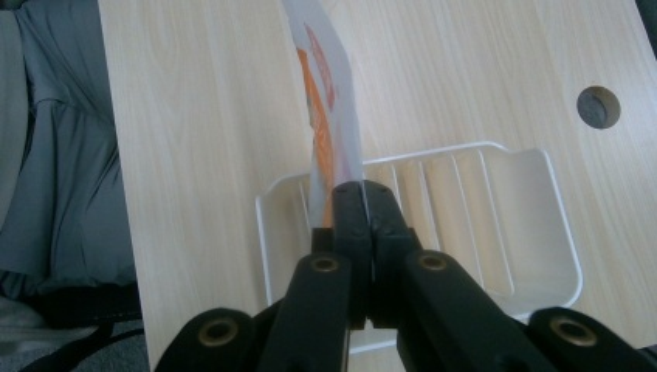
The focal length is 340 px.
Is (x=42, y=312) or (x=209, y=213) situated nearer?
(x=209, y=213)

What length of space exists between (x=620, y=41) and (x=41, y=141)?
65.3cm

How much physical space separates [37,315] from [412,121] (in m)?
0.52

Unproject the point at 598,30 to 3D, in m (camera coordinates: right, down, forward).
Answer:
(0.306, -0.176, 0.377)

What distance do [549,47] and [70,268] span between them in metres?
0.61

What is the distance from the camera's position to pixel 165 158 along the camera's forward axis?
34.3 cm

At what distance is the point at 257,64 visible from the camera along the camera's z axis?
360mm

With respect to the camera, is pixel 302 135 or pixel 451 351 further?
pixel 302 135

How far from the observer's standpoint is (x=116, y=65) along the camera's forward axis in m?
0.35

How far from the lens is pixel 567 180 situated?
35.2cm

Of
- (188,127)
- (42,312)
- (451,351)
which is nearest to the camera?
(451,351)

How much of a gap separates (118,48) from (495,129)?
41.1 centimetres

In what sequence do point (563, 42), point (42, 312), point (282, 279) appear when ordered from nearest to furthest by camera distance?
1. point (282, 279)
2. point (563, 42)
3. point (42, 312)

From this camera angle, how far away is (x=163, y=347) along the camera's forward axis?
1.040ft

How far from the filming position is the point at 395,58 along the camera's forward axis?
366 mm

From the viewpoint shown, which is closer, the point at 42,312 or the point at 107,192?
the point at 107,192

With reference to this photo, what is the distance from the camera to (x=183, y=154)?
344 millimetres

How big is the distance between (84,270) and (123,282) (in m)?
0.05

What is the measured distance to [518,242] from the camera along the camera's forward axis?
0.30 metres

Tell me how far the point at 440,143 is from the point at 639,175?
0.702ft

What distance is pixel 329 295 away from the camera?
6.3cm

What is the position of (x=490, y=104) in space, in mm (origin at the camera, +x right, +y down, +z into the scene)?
(175, -87, 361)

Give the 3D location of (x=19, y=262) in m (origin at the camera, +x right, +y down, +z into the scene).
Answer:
(-0.325, 0.081, 0.353)
